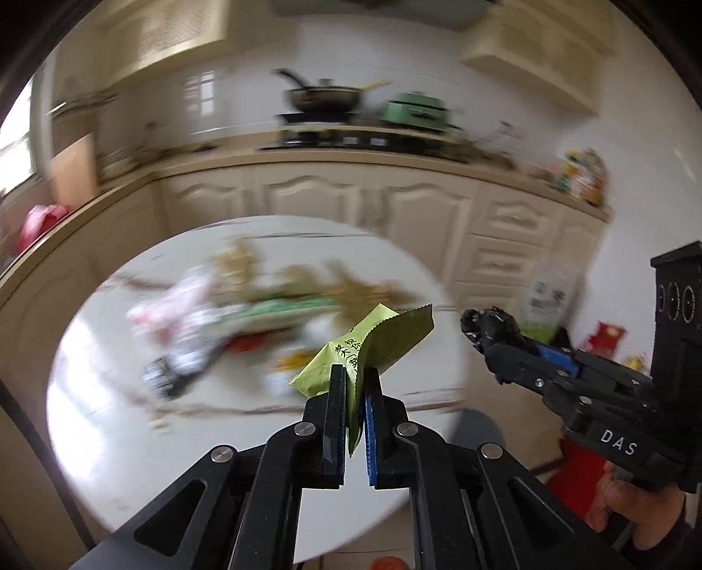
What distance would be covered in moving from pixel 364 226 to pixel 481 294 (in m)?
0.666

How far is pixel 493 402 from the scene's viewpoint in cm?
100.4

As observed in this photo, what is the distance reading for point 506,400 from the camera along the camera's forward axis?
1.015 meters

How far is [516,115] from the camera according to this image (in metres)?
1.037

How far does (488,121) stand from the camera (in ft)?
3.551

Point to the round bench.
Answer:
[88,395]

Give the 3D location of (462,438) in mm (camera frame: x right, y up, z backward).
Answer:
(378, -448, -803)

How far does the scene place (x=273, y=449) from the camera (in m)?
0.068

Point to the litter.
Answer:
[246,316]

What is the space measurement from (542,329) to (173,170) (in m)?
1.817

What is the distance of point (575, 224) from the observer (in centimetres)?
92.0

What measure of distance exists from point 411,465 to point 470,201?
3.348ft

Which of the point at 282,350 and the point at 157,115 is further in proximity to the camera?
the point at 157,115

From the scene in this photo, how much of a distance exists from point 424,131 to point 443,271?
0.583 m

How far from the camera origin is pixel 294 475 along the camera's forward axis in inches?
2.47

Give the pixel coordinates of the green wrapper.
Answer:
(373, 347)

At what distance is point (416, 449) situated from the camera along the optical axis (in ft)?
0.229

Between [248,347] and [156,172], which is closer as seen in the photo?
[248,347]

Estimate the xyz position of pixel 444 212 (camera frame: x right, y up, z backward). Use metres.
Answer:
(0.341, 0.350, -0.920)

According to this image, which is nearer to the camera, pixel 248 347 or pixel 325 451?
pixel 325 451
